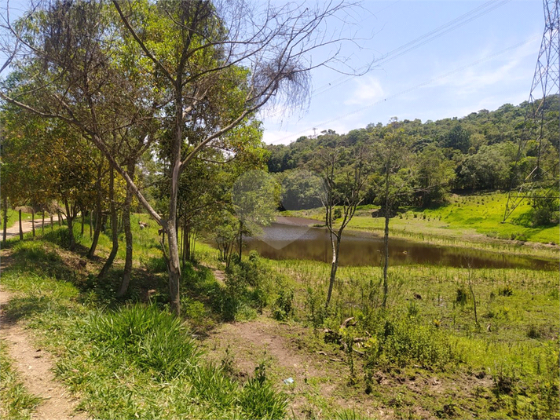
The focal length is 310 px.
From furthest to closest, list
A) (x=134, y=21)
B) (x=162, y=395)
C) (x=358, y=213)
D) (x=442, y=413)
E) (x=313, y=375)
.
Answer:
1. (x=358, y=213)
2. (x=134, y=21)
3. (x=313, y=375)
4. (x=442, y=413)
5. (x=162, y=395)

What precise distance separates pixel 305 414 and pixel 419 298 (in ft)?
31.3

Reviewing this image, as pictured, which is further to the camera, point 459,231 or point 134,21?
point 459,231

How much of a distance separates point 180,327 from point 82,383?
1.59 m

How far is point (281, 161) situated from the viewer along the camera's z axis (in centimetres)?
4381

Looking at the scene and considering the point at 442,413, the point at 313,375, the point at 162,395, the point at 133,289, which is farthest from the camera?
the point at 133,289

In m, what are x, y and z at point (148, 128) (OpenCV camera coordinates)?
(-2.71, -1.69, 6.41)

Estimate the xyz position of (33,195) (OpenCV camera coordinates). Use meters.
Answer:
(-8.56, -0.49, 10.76)

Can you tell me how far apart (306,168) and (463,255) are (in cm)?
1830

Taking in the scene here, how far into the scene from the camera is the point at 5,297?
19.5 ft

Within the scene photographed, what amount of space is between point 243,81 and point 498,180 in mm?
48093

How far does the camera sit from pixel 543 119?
349 cm

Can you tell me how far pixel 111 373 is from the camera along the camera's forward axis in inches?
143

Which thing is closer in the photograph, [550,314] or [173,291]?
[173,291]

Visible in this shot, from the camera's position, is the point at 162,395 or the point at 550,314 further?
the point at 550,314

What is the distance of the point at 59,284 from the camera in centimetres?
699

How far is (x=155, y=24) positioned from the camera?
7.13 meters

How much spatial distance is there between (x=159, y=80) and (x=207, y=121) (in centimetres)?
140

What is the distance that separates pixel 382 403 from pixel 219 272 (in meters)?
11.5

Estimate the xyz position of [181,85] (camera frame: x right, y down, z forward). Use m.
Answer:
(-1.76, -2.20, 5.50)

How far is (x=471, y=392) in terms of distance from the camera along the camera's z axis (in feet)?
16.4

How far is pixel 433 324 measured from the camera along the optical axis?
8.55 metres

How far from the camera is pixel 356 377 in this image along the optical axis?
206 inches
